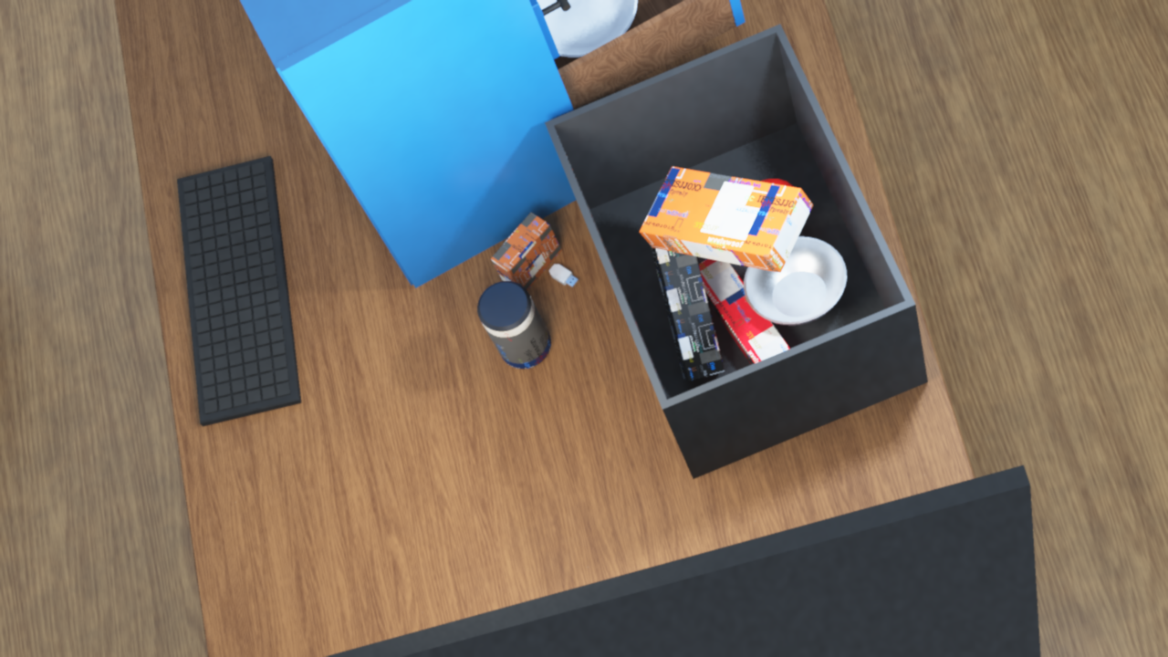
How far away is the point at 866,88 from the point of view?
3.934 m

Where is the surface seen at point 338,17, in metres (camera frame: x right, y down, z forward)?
(-0.259, -0.329, 2.392)

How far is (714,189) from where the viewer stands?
2.612 m

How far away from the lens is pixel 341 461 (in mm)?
2777

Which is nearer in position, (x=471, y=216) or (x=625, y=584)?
(x=625, y=584)

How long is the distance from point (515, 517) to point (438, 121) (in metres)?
0.485

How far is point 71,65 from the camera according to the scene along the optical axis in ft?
14.093

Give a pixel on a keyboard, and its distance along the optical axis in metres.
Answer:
(237, 292), 2.886 metres

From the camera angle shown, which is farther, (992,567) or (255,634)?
(255,634)

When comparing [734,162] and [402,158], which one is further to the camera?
[734,162]

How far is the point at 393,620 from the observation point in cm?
267.8

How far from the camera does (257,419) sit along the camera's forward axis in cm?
282.4

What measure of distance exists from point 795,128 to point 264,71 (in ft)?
2.395

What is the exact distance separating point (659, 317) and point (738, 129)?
25.7 cm

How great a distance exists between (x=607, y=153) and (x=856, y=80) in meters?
1.293

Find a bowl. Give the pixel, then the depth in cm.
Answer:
(798, 285), 272.0 cm

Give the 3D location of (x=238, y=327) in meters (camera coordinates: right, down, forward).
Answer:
(-0.438, -0.002, 2.866)

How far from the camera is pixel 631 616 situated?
2112 millimetres

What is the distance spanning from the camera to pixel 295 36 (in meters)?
2.394
